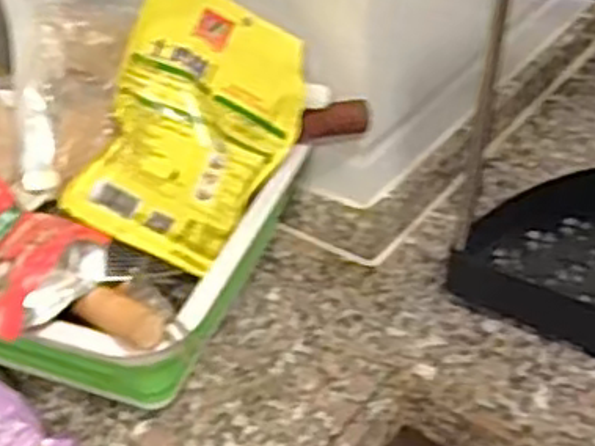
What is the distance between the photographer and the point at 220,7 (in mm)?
739

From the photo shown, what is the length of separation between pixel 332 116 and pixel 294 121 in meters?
0.035

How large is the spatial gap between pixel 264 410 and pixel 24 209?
0.246 m

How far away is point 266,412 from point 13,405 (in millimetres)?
192

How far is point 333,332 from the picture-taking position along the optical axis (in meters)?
0.788

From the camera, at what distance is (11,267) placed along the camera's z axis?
63.1 cm

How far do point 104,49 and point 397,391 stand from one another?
0.364m

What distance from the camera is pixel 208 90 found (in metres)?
0.719

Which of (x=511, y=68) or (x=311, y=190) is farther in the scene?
(x=511, y=68)

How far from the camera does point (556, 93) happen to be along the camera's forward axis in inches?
42.92

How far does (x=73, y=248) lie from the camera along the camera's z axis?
64.3 centimetres

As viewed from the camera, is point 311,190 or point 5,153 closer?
point 5,153

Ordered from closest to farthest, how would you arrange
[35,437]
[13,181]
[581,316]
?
[35,437], [13,181], [581,316]

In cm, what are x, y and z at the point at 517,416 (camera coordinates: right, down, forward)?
(16.1, 14.3, 70.9)

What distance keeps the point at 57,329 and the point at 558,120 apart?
644 mm

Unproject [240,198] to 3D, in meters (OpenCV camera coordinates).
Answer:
(-0.044, -0.019, 0.718)

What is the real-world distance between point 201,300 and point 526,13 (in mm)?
553

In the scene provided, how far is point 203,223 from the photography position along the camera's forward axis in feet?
2.283

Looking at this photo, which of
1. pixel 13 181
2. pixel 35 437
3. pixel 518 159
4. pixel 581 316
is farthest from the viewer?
pixel 518 159

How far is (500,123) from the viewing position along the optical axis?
102.4 centimetres

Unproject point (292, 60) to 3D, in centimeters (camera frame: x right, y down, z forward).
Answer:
(-0.4, -13.3, 75.9)

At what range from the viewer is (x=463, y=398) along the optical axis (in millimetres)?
723

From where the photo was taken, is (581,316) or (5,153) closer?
(5,153)
